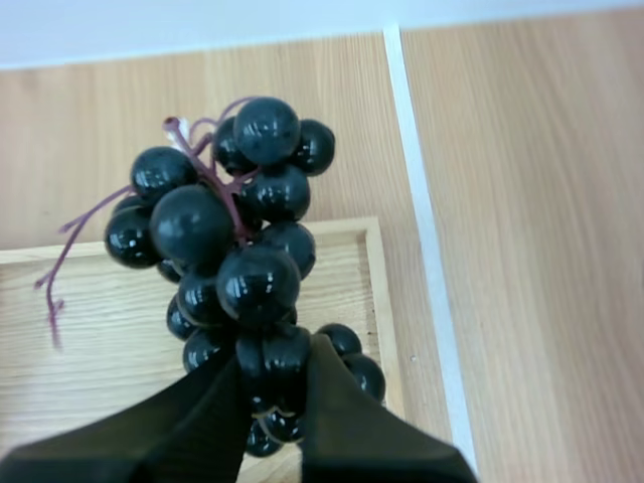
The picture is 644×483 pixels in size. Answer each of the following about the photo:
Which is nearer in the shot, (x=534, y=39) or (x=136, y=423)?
(x=136, y=423)

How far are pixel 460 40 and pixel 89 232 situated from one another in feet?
1.001

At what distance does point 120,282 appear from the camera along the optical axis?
0.251 meters

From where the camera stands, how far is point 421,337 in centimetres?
25.0

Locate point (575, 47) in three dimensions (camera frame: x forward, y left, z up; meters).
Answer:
(0.292, -0.189, 0.150)

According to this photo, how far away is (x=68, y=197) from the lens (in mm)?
273

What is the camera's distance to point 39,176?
277 mm

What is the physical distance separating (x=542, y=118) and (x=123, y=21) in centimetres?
30.3

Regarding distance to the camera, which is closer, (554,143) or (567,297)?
(567,297)

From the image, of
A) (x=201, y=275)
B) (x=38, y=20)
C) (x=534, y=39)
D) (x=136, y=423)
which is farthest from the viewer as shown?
(x=534, y=39)

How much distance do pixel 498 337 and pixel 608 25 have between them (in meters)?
0.254

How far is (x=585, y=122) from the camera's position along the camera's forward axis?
0.279 m

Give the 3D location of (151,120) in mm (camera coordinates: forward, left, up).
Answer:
(284, 127, 92)

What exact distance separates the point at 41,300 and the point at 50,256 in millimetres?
33

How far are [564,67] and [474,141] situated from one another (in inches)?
3.67

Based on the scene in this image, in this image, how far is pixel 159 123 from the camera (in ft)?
0.932

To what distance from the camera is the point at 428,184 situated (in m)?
0.271

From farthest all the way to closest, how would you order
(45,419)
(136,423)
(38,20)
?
1. (38,20)
2. (45,419)
3. (136,423)

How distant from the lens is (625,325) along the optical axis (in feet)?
0.822

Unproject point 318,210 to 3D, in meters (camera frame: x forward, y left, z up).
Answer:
(0.268, 0.004, 0.024)

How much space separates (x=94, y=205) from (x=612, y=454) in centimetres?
37.2

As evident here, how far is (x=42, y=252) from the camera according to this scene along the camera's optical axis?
0.241m
